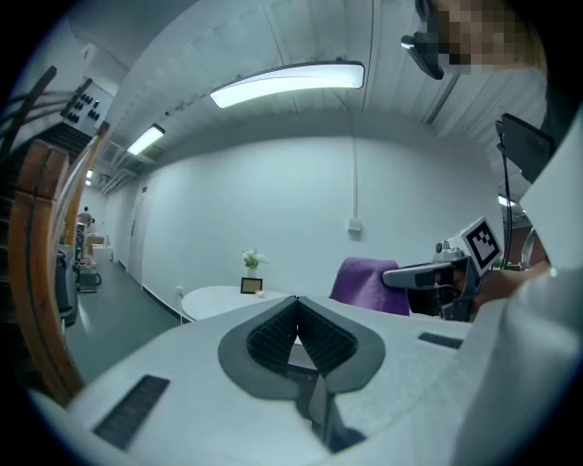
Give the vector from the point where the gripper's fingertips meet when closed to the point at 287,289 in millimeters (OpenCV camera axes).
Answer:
(-56, 426, 929)

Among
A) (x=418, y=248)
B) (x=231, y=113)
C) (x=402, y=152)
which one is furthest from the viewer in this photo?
(x=231, y=113)

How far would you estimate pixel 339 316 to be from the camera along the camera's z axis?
0.073 m

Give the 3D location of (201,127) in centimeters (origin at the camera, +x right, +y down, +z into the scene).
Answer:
(-134.3, -149.7, 151.5)

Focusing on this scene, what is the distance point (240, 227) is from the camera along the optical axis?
1212mm

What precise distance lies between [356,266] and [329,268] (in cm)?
80.9

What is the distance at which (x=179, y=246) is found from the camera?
1.388 meters

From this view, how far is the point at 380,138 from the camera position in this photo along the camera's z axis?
3.382 feet

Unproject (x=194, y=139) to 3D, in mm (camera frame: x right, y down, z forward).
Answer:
(-1582, -1444, 1681)

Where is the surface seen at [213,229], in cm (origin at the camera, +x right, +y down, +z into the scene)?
(-81.3, 0.1, 128.6)

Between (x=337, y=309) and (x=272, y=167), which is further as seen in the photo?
(x=272, y=167)

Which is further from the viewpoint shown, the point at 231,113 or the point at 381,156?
the point at 231,113

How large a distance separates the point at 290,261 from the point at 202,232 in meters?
1.004

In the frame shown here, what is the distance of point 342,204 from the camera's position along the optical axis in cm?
103.8

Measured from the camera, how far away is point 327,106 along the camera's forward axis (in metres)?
1.158

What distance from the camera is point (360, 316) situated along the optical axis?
70mm

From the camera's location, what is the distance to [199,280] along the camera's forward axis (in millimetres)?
1250

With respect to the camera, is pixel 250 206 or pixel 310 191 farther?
pixel 250 206

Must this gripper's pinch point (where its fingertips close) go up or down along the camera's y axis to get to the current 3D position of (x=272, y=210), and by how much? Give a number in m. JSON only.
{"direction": "up", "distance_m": 0.217}

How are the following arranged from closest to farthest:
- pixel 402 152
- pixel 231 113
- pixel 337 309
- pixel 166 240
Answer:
pixel 337 309, pixel 402 152, pixel 231 113, pixel 166 240

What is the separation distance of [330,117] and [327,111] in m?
0.119

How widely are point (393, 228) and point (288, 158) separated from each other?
1085 mm

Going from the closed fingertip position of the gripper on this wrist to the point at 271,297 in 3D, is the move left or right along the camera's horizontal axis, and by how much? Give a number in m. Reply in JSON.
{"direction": "left", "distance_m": 0.162}

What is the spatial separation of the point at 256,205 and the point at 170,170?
191.1 centimetres

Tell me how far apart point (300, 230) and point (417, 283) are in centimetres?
94.8

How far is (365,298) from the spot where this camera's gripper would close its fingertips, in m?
0.152

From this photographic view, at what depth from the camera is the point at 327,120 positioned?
1180 millimetres
